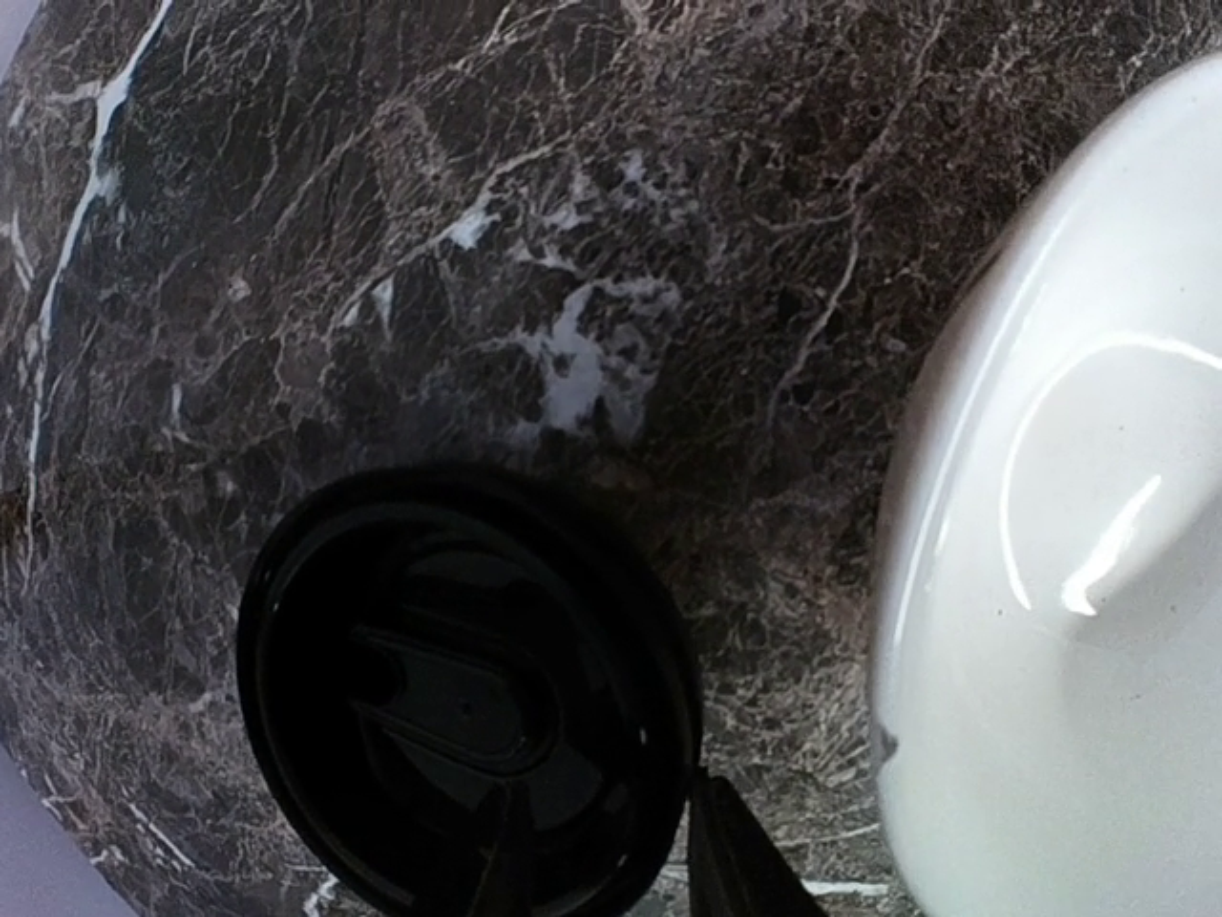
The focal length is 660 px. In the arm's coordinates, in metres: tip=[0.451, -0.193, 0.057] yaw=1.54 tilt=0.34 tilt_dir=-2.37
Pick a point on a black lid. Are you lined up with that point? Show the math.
Black lid: at (464, 658)
Where the gripper would land: (620, 782)
Offset right in the picture ~ -0.031 m
Offset up in the picture ~ 0.014 m
Picture right, in the arm's axes = (cos(yaw), sin(yaw)) = (cos(1.54), sin(1.54)) = (0.031, 1.000)
Picture up, in the arm's axes = (-sin(yaw), cos(yaw)) = (-1.000, 0.031)
Move = offset right * picture right + offset up * picture up = -0.031 * (0.031, 1.000) + 0.014 * (-1.000, 0.031) = (-0.015, -0.031) m
New position = tip + move = (0.451, -0.193) + (-0.015, -0.031) = (0.436, -0.224) m
Length of the move = sqrt((-0.015)**2 + (-0.031)**2) = 0.034 m
Lined up (within 0.02 m)? 0.034 >= 0.02, so no
